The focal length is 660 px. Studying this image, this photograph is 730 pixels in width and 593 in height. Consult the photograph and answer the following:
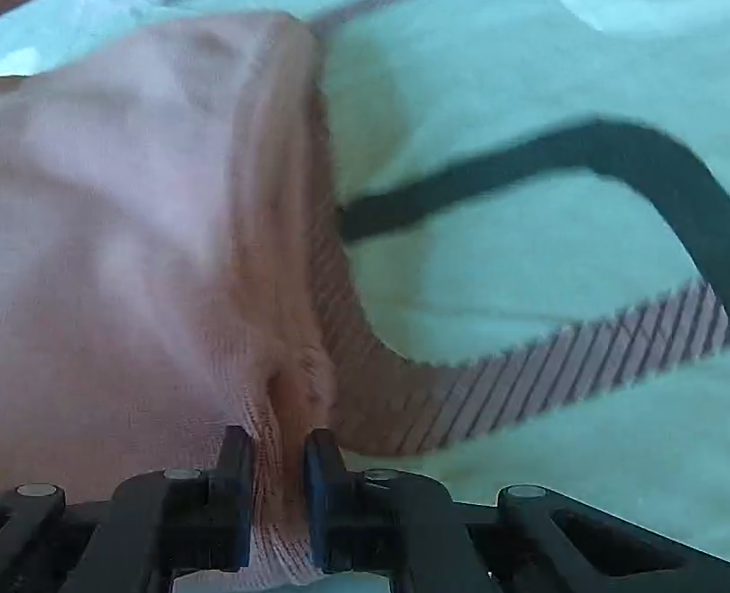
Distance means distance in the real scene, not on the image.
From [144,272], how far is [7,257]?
67 millimetres

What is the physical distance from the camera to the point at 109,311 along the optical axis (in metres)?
0.176

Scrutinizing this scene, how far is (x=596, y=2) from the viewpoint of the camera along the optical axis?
0.889ft

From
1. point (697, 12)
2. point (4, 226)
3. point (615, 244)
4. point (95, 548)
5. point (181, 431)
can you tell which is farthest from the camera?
point (697, 12)

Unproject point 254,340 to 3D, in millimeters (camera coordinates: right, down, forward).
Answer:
(-25, 10, 151)

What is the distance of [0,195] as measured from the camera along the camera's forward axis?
0.772ft

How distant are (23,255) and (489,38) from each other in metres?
0.211

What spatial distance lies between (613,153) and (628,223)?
0.033m

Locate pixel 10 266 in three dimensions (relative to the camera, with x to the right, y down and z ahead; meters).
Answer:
(-0.124, -0.010, 0.210)

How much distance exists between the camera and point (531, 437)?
0.163 meters

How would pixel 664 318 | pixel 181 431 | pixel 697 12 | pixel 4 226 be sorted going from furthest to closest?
1. pixel 697 12
2. pixel 4 226
3. pixel 664 318
4. pixel 181 431

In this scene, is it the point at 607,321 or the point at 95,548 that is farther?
the point at 607,321

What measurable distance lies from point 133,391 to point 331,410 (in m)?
0.054

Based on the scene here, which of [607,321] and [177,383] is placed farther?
[607,321]

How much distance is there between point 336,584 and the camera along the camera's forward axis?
0.136m

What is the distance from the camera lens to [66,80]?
11.22 inches

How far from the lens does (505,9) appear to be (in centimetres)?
28.6

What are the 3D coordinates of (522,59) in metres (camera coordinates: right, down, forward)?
(0.067, -0.098, 0.260)

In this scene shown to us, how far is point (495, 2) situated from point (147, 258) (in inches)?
8.15

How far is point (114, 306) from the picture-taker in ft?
0.583

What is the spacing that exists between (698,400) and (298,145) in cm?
16.5

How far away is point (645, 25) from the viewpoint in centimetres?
25.2

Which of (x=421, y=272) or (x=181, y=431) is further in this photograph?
(x=421, y=272)
